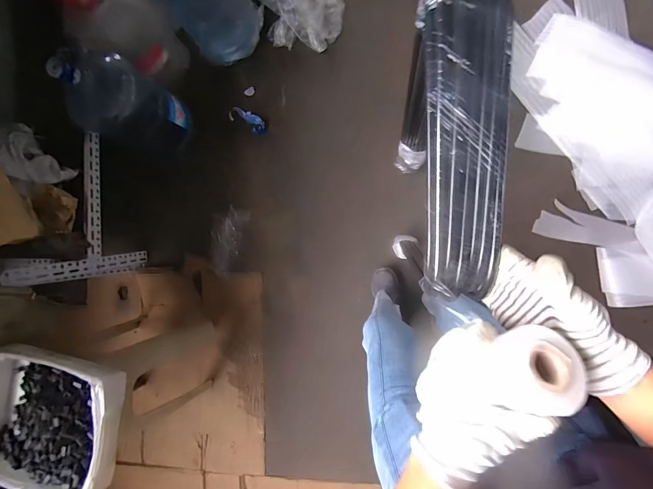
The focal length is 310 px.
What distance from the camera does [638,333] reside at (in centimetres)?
102.8

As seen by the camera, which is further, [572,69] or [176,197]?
[176,197]

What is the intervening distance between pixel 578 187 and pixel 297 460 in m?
1.43

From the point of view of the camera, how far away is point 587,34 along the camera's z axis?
1007 mm

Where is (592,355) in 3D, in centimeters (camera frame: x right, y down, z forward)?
(21.7, 9.1, 25.6)

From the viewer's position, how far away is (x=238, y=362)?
127.0 centimetres

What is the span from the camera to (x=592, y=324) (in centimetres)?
24.3

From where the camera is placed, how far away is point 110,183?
1.13m

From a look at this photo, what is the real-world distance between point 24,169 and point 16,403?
648 millimetres

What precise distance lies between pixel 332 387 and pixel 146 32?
4.770 ft

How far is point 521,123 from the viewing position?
1081mm

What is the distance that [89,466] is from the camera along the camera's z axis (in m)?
0.74

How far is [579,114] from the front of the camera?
3.373ft

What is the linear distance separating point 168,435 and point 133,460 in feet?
0.62

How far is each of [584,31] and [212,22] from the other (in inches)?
48.57

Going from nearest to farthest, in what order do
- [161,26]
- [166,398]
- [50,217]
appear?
[50,217]
[161,26]
[166,398]

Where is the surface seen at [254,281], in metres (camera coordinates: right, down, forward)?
(-0.295, 0.151, 1.278)

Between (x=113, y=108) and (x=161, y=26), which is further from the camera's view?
(x=161, y=26)

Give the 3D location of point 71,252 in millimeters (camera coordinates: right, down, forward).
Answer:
(-867, 27, 1064)

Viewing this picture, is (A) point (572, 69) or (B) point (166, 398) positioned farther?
(B) point (166, 398)

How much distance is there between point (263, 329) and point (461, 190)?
1.11 m

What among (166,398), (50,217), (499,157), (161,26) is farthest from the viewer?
(166,398)

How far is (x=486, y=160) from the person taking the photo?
0.991ft
